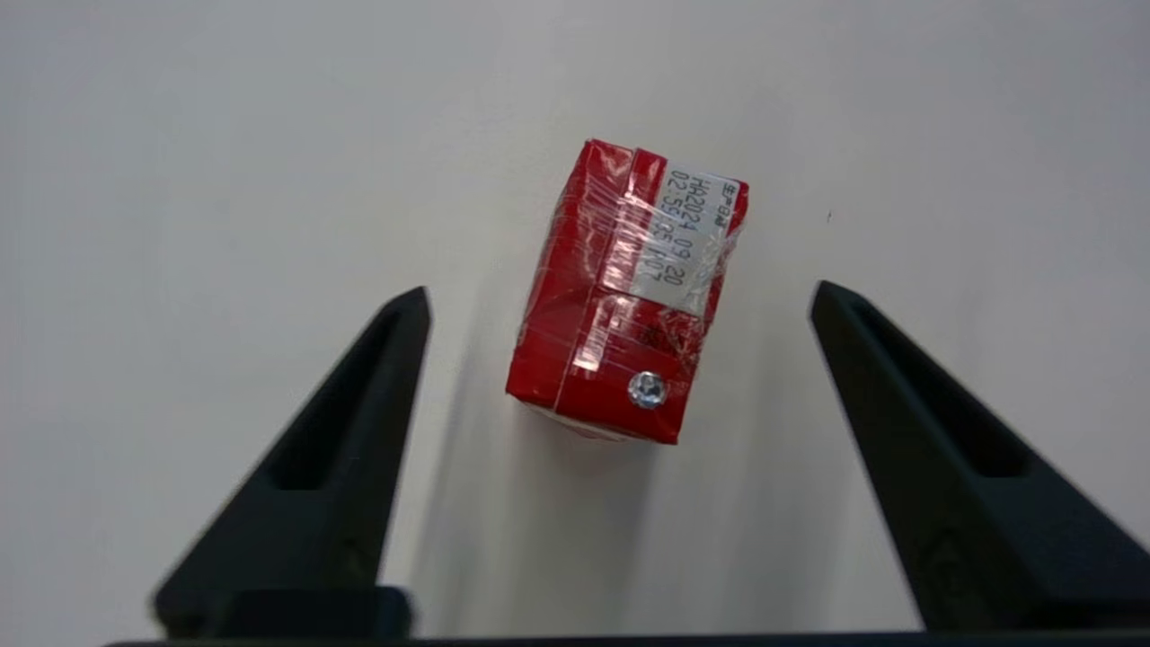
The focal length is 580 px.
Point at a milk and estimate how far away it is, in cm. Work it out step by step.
Location: (623, 297)
Endpoints: (584, 429), (666, 160)
Size in pixels = sqrt((666 - 584)^2 + (429 - 160)^2) = 281 px
True size: about 4.9 cm
Depth = focal length * true size / size in pixels = 580 * 4.9 / 281 = 10.1 cm
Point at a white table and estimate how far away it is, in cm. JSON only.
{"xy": [180, 136], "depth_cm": 18.3}
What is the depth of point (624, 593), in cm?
17.0
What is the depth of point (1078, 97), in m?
0.200
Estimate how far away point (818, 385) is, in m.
0.182
